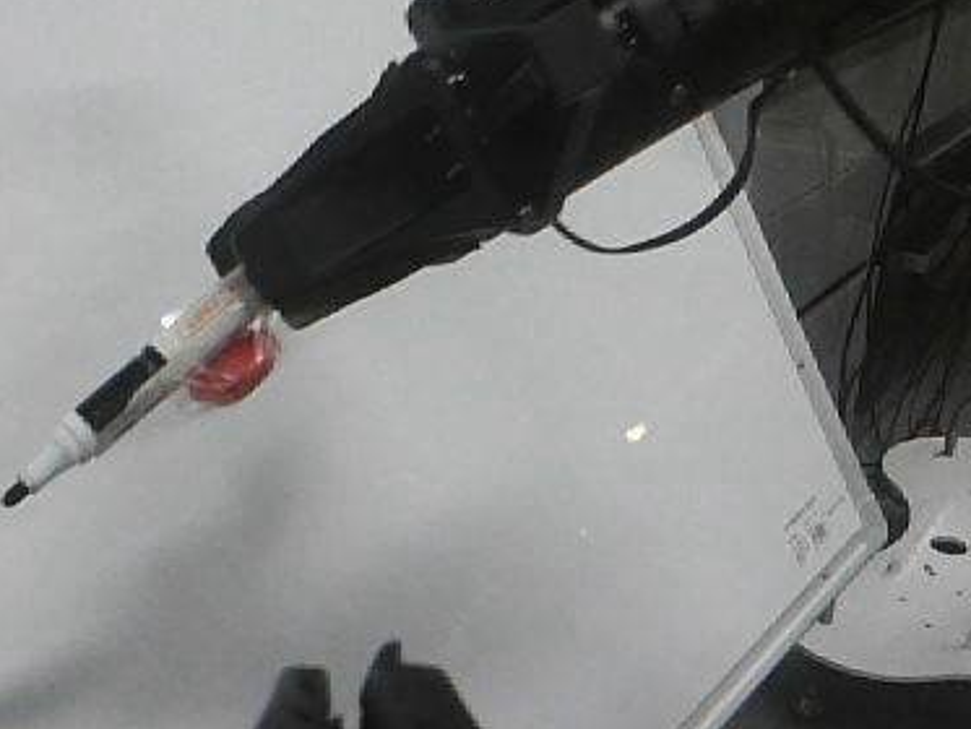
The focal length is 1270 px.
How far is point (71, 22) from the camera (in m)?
0.474
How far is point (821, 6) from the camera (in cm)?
36.4
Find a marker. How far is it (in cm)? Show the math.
Location: (191, 337)
Edges: (3, 503), (250, 287)
Apparent span = √((250 - 3)² + (503 - 287)²) = 328 px
True span ≈ 9.0 cm
Depth = focal length × true span / apparent span = 1270 × 9.0 / 328 = 34.8 cm
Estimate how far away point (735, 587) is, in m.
0.685
